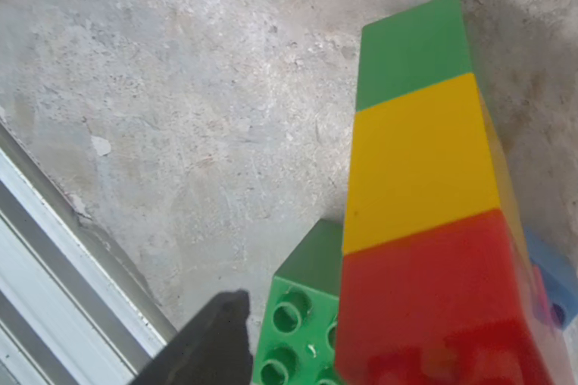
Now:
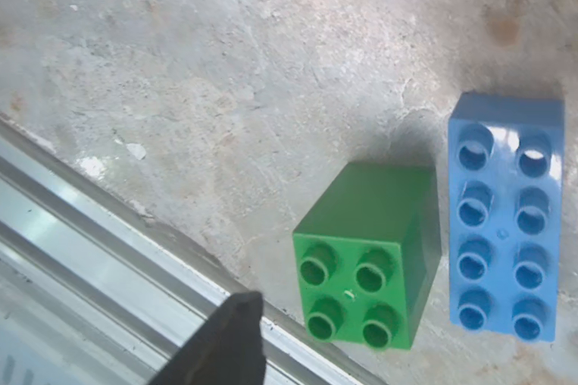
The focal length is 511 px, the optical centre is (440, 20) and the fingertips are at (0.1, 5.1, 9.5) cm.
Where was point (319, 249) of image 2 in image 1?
[296, 297]
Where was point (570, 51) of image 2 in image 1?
[550, 177]
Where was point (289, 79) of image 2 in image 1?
[290, 125]
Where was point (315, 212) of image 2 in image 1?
[294, 259]
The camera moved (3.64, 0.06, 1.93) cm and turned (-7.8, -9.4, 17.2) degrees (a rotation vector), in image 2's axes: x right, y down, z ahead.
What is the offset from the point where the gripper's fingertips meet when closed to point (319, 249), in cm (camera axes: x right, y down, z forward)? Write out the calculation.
Match in image 1: (296, 297)
Lens distortion: small
With the camera's turn undone = (296, 297) rotated by (7.8, 9.4, -17.2) degrees = (459, 224)
Parallax in x = 459 − 319 = 140 px
Pixels from centre = 459 − 440 = 19 px
Depth = (focal length × move right − pixels from centre × move ahead) / parallax = (511 × 3.64 − 19 × 1.93) / 140 = (1860.04 − 36.67) / 140 = 1823.37 / 140 = 13.0 cm
Right of the camera ≈ -3.1 cm
Down from the camera ≈ 5.4 cm
From the fingertips = (right, down, depth) − fingertips = (-3.1, 5.4, 13.0) − (0.1, 5.1, 9.5) = (-3.2, 0.3, 3.5) cm
Between the fingers? no
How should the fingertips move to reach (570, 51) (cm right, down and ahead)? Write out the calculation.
Match in image 1: (550, 177)
Lens distortion: small
With the camera's turn undone = (550, 177) rotated by (7.8, 9.4, -17.2) degrees = (669, 58)
Parallax in x = 669 − 570 = 99 px
Pixels from centre = 669 − 440 = 229 px
Depth = (focal length × move right − pixels from centre × move ahead) / parallax = (511 × 3.64 − 229 × 1.93) / 99 = (1860.04 − 441.97) / 99 = 1418.07 / 99 = 14.3 cm
Right of the camera = (x − centre x) × depth / focal length = (570 − 440) × 14.3 / 511 = 3.6 cm
Down from the camera = (y − centre y) × depth / focal length = (51 − 20) × 14.3 / 511 = 0.9 cm
From the fingertips = (right, down, depth) − fingertips = (3.6, 0.9, 14.3) − (0.1, 5.1, 9.5) = (3.5, -4.2, 4.8) cm
Between the fingers? no
